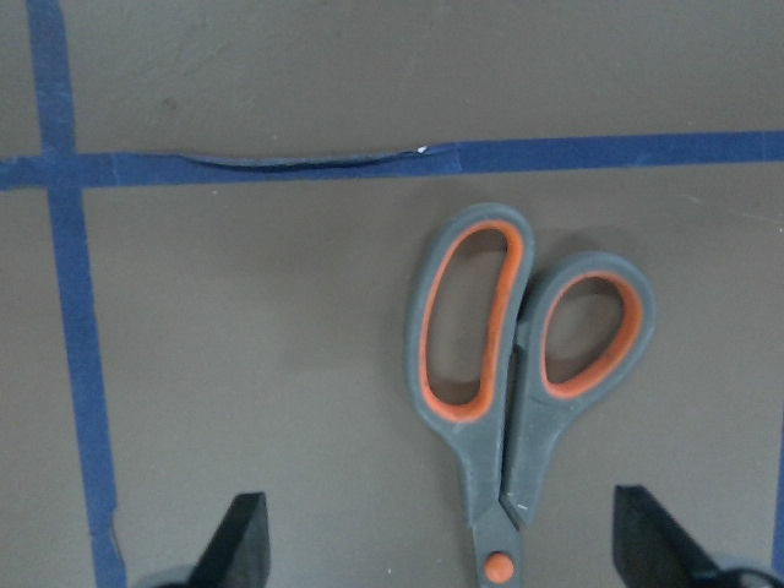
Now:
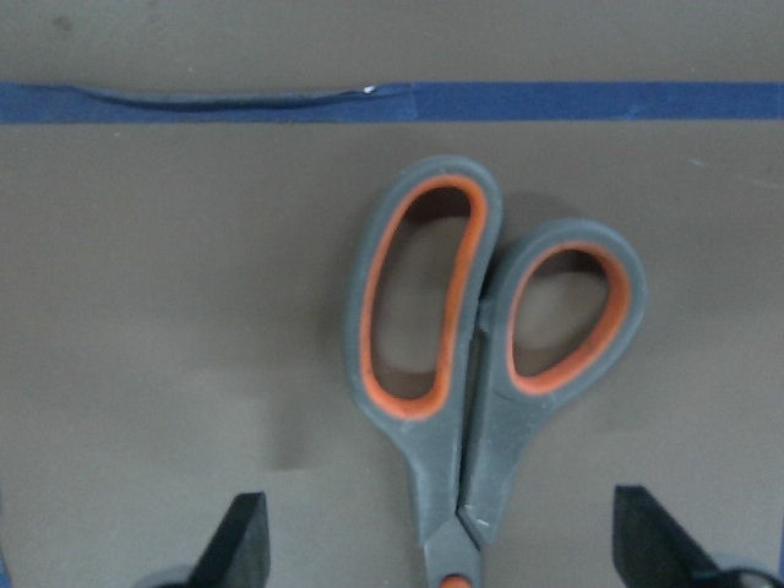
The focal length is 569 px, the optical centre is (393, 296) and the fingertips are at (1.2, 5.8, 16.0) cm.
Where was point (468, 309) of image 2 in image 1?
[508, 329]
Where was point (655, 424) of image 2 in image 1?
[665, 421]
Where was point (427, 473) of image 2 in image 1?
[475, 466]
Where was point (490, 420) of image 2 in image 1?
[527, 421]
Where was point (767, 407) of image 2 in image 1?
[760, 406]
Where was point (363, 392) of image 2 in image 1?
[422, 401]
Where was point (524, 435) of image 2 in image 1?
[556, 433]
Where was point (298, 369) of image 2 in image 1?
[365, 381]
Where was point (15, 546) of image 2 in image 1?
[128, 537]
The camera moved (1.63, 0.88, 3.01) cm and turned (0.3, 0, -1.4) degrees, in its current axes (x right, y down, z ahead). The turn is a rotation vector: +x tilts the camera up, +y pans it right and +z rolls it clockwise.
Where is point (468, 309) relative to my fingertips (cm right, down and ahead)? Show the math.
Match in image 1: (508, 329)
Lens distortion: small
With the camera's turn undone = (508, 329) rotated by (-0.3, 0, 1.4) degrees = (507, 335)
Disparity in x = 507 − 468 = 39 px
Pixels from centre = 507 − 393 = 114 px
Depth = (focal length × move right − pixels from centre × move ahead) / disparity = (569 × 1.63 − 114 × 3.01) / 39 = (927.47 − 343.14) / 39 = 584.33 / 39 = 15.0 cm
Right of the camera = (x − centre x) × depth / focal length = (468 − 393) × 15.0 / 569 = 2.0 cm
Down from the camera = (y − centre y) × depth / focal length = (309 − 296) × 15.0 / 569 = 0.3 cm
Offset = (right, down, depth) − fingertips = (2.0, 0.3, 15.0) − (1.2, 5.8, 16.0) = (0.8, -5.5, -1.0) cm
If I closed now, would that point be between the fingertips? no
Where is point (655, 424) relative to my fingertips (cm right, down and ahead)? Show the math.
Match in image 1: (665, 421)
Lens distortion: small
With the camera's turn undone = (665, 421) rotated by (-0.3, 0, 1.4) degrees = (662, 431)
Disparity in x = 662 − 655 = 7 px, too small to triangulate
Depth by eye ≈ 16.8 cm
Right of the camera = (x − centre x) × depth / focal length = (655 − 393) × 16.8 / 569 = 7.7 cm
Down from the camera = (y − centre y) × depth / focal length = (424 − 296) × 16.8 / 569 = 3.8 cm
Offset = (right, down, depth) − fingertips = (7.7, 3.8, 16.8) − (1.2, 5.8, 16.0) = (6.5, -2.0, 0.8) cm
If I closed now, would that point be between the fingertips? no
